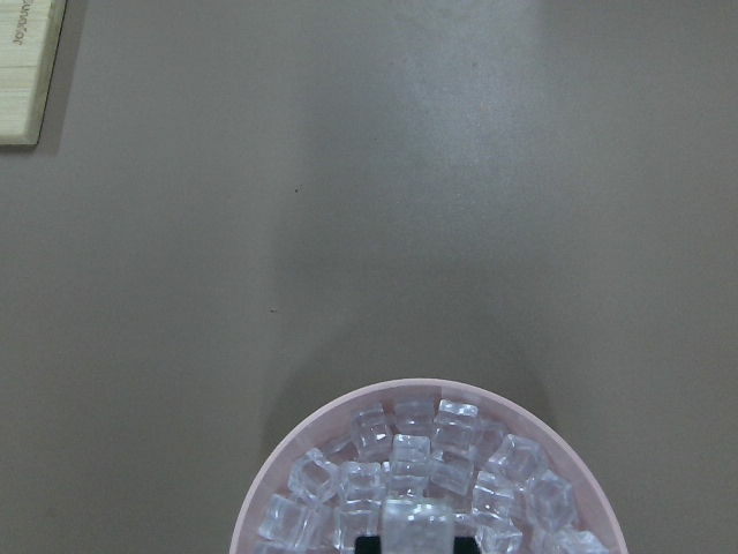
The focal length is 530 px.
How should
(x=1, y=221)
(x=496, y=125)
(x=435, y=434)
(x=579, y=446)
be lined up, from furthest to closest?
(x=1, y=221) > (x=496, y=125) > (x=579, y=446) > (x=435, y=434)

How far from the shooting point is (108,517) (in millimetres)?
381

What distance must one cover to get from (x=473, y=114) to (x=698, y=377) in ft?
0.81

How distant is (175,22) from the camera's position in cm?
46.5

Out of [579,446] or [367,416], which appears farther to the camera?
[579,446]

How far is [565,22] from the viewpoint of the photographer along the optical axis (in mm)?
426

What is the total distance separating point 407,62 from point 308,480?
32.3cm

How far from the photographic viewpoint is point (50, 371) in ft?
1.34

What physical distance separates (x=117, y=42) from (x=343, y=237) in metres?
0.27

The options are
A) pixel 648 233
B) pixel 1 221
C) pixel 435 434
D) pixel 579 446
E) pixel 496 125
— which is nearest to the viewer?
pixel 435 434

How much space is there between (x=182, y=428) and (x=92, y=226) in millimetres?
179

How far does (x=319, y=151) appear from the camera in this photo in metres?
0.42

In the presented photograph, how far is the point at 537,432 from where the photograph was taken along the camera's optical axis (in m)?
0.28

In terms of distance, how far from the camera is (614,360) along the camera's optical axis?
1.210 feet

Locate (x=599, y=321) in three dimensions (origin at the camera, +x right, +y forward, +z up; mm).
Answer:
(161, 375, -32)

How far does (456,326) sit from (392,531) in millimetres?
254

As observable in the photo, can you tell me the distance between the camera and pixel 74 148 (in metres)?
0.45

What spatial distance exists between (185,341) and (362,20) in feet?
0.98

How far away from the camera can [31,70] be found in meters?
0.45

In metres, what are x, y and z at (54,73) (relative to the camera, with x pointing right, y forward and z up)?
(-0.277, 0.466, 0.177)

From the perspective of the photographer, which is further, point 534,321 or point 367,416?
point 534,321

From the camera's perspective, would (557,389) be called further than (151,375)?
No

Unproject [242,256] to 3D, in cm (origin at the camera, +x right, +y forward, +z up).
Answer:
(-9.9, 41.2, 1.4)
